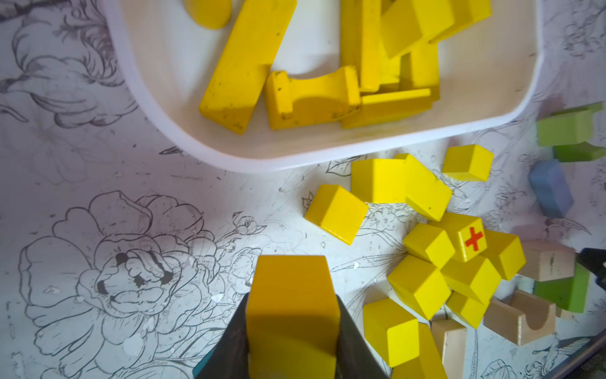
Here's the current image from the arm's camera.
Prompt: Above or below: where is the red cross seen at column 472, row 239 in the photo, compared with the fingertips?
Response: Above

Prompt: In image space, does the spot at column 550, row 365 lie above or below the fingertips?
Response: Below

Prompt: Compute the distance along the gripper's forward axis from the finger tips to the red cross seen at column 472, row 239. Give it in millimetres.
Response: Around 79 mm

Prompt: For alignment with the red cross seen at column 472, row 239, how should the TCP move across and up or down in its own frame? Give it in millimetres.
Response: Right 153 mm, down 31 mm

